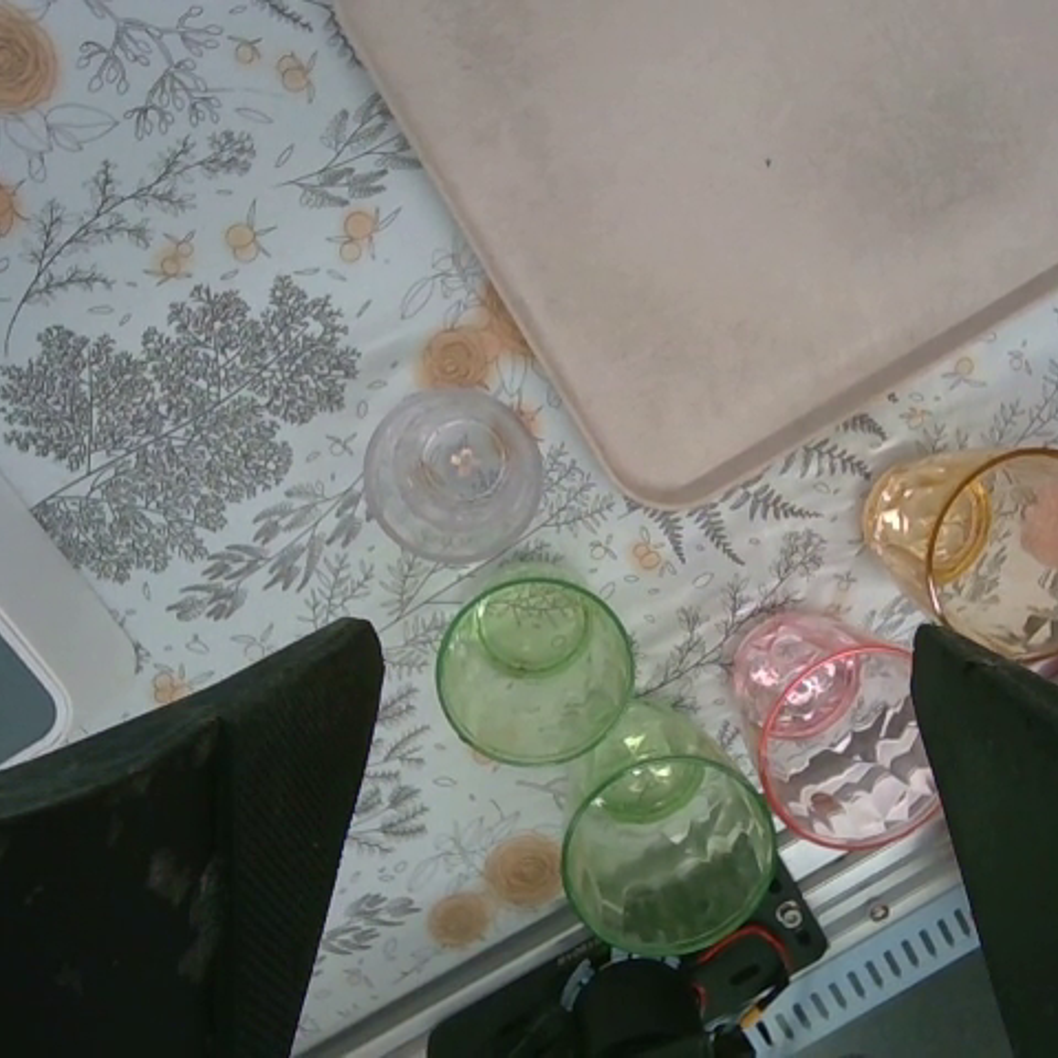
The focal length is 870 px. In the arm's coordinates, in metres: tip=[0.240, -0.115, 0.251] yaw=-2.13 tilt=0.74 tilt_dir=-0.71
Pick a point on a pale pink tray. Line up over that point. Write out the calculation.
Pale pink tray: pixel (739, 210)
Spot straight below the gripper: (573, 497)
Gap right in the image ≈ 0.073 m
Gap up in the image ≈ 0.125 m
Image right, in the arm's axes = (cos(yaw), sin(yaw)) = (cos(-2.13), sin(-2.13)) = (-0.531, -0.848)
Image up, in the arm's axes = (-sin(yaw), cos(yaw)) = (0.848, -0.531)
Move = gap right × image right + gap up × image up = 0.073 × (-0.531, -0.848) + 0.125 × (0.848, -0.531) = (0.067, -0.128) m
New position = tip + move = (0.240, -0.115) + (0.067, -0.128) = (0.307, -0.243) m
Distance to move = √(0.067² + (-0.128)²) = 0.144 m
Lined up to begin with (within 0.02 m)? 0.144 ≥ 0.02, so no
